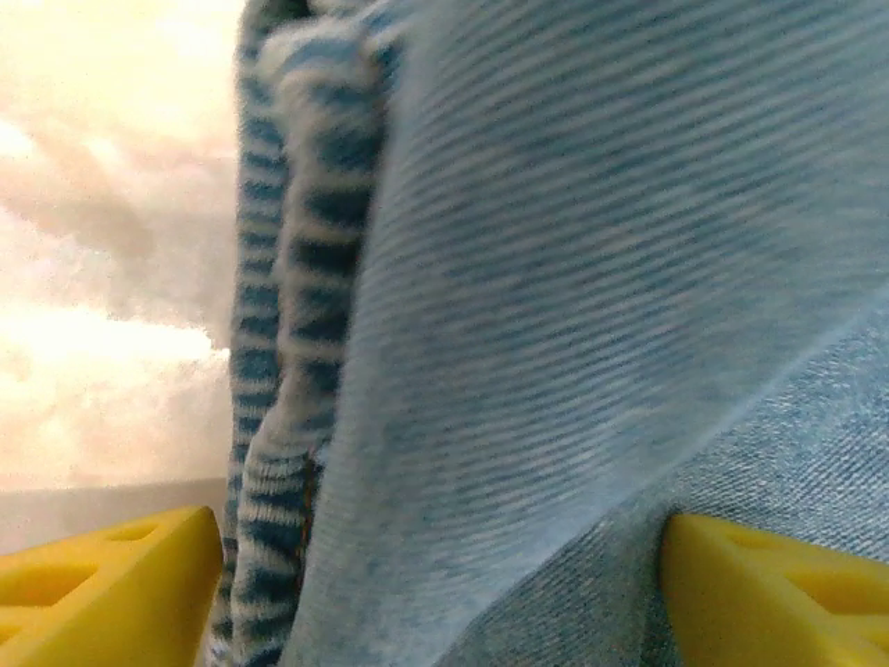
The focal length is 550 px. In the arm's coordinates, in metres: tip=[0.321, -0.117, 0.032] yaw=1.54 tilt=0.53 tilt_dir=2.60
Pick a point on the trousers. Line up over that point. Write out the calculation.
Trousers: pixel (556, 278)
Going straight down, the gripper lands at: (440, 537)
Error right in the picture ≈ 0.000 m
Error up in the picture ≈ 0.040 m
Picture right, in the arm's axes = (cos(yaw), sin(yaw)) = (cos(1.54), sin(1.54)) = (0.031, 1.000)
Picture up, in the arm's axes = (-sin(yaw), cos(yaw)) = (-1.000, 0.031)
Move = error right × picture right + error up × picture up = 0.000 × (0.031, 1.000) + 0.040 × (-1.000, 0.031) = (-0.040, 0.001) m
Target = tip + move = (0.321, -0.117) + (-0.040, 0.001) = (0.281, -0.116) m
Length of the move = √((-0.040)² + 0.001²) = 0.040 m
Lined up before the move (within 0.02 m)? 0.040 ≥ 0.02, so no
